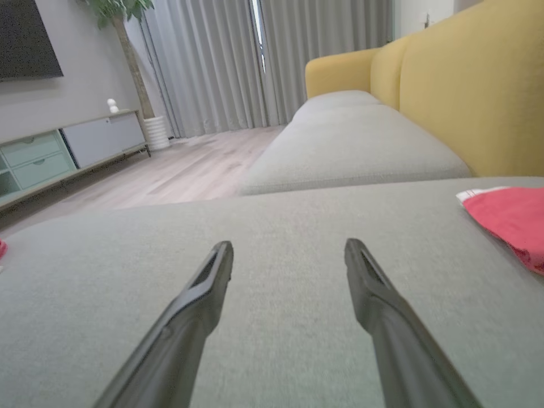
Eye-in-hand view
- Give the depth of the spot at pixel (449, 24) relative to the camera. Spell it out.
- eighty-six centimetres
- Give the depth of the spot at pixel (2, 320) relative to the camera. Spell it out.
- twenty-nine centimetres
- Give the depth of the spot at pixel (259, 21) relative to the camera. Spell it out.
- three hundred thirty-nine centimetres
